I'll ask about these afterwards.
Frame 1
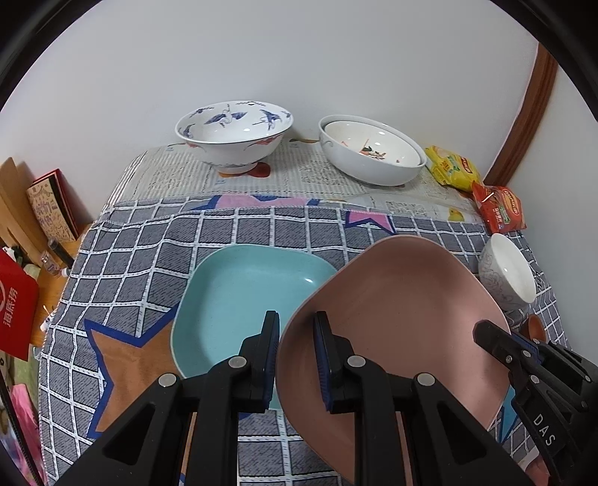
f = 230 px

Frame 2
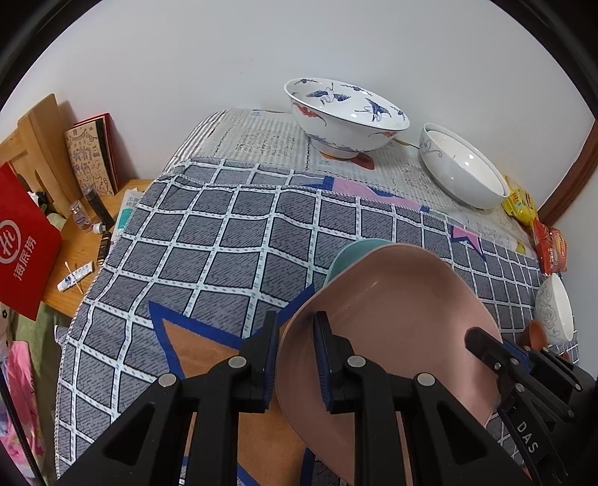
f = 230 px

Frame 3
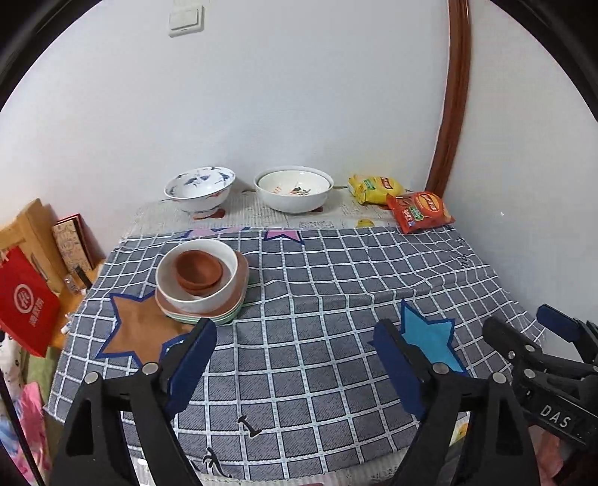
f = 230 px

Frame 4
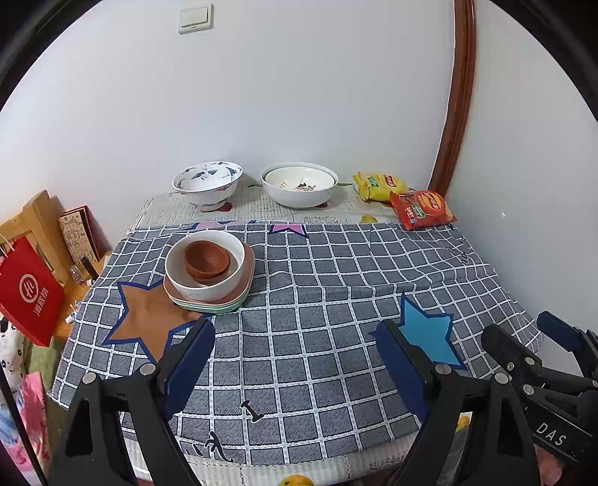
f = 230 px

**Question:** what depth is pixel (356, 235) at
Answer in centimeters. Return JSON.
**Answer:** {"value_cm": 48.6}

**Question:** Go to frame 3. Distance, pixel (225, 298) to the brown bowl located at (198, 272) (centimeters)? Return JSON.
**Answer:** {"value_cm": 7.4}

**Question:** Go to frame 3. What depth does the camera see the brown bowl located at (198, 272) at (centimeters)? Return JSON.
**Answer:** {"value_cm": 33.0}

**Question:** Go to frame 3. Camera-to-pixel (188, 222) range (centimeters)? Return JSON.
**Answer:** {"value_cm": 50.9}

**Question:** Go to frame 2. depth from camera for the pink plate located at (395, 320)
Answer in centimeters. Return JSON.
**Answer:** {"value_cm": 13.7}

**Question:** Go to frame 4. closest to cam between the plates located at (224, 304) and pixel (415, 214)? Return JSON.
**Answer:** {"value": "plates located at (224, 304)"}

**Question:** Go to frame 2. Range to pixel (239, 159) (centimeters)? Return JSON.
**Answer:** {"value_cm": 26.4}

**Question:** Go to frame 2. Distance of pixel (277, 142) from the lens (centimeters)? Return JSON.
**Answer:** {"value_cm": 29.7}

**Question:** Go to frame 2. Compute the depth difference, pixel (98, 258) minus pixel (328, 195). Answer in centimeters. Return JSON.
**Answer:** {"value_cm": 10.2}

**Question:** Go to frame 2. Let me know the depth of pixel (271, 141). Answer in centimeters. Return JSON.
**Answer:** {"value_cm": 29.7}

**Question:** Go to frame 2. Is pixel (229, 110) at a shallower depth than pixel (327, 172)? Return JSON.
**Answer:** {"value": false}

